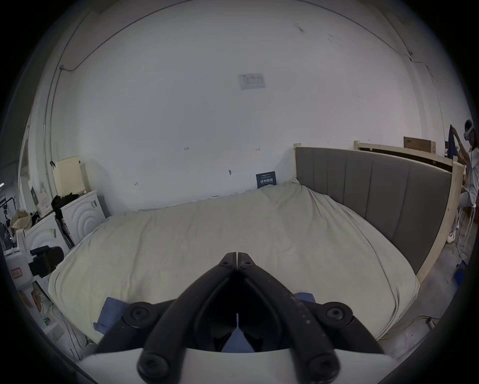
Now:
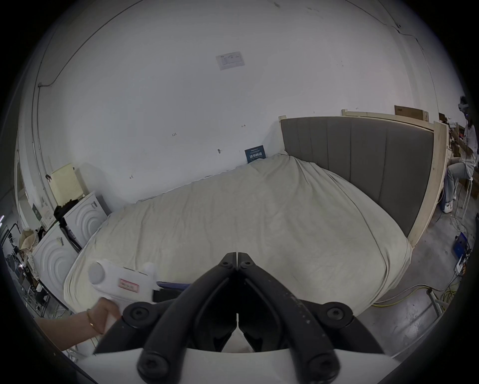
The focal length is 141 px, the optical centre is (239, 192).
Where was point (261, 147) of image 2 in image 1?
[273, 173]
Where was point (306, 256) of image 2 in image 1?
[320, 296]
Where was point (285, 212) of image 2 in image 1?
[299, 247]
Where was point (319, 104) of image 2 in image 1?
[333, 134]
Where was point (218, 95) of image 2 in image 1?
[235, 115]
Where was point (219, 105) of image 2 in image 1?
[235, 125]
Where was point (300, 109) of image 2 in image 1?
[315, 138]
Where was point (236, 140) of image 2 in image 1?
[248, 163]
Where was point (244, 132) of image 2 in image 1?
[257, 156]
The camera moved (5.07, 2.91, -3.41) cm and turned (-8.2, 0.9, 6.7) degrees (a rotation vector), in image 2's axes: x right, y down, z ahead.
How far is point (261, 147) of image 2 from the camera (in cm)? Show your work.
Match in image 1: (273, 173)
Lens distortion: small
Without the rotation = (273, 173) rotated by (8.2, -0.9, -6.7) degrees = (268, 148)
Disparity in x = 268 - 261 = 7 px, too small to triangulate
Estimated depth ≈ 124.7 cm
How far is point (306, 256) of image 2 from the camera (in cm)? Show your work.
Match in image 1: (320, 296)
Lens distortion: too large to triangulate
Estimated depth ≈ 33.8 cm
